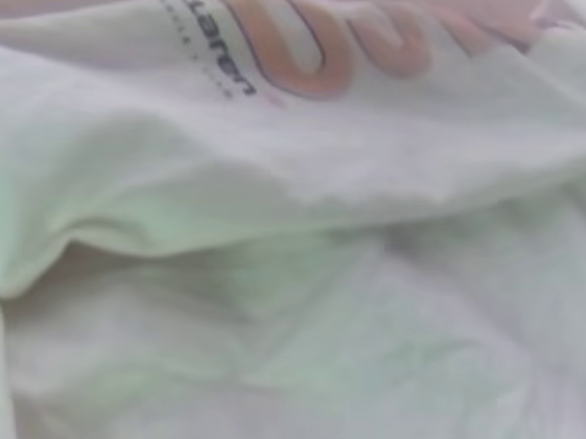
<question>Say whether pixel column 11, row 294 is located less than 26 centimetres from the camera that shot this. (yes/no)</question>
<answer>yes</answer>
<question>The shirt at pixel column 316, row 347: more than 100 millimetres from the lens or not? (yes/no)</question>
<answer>yes</answer>
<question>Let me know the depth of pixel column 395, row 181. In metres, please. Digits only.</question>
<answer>0.263</answer>
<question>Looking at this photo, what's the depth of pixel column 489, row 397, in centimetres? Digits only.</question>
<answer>23.1</answer>
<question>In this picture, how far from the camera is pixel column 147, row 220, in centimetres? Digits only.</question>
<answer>18.9</answer>
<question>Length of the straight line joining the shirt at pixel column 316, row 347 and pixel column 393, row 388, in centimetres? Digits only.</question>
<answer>3.4</answer>
